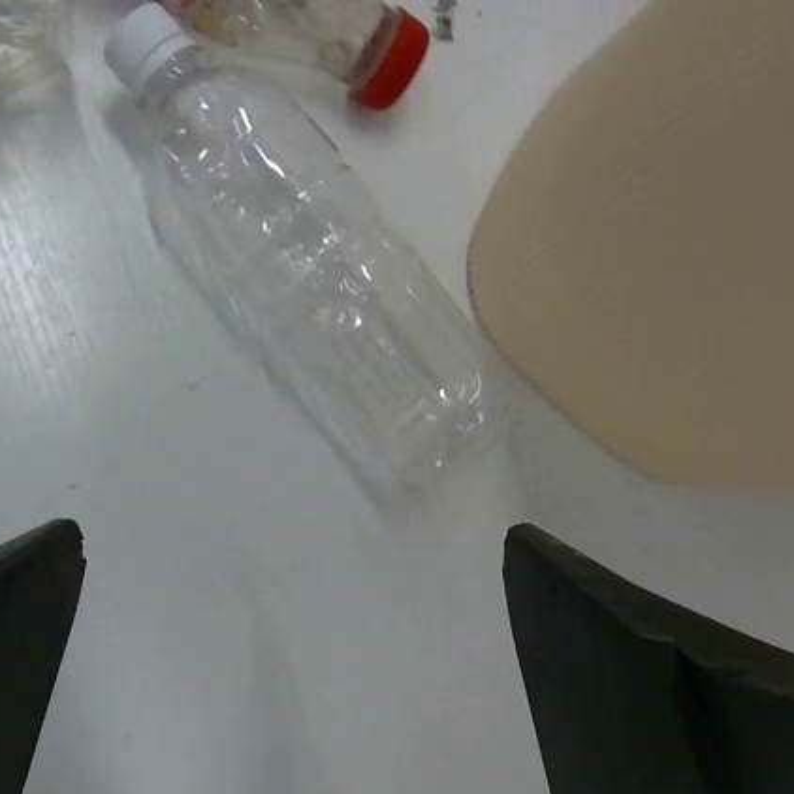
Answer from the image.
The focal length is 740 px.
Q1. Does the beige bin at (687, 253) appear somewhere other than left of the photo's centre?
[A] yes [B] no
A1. [A]

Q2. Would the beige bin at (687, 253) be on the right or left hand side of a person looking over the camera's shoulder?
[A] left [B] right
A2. [B]

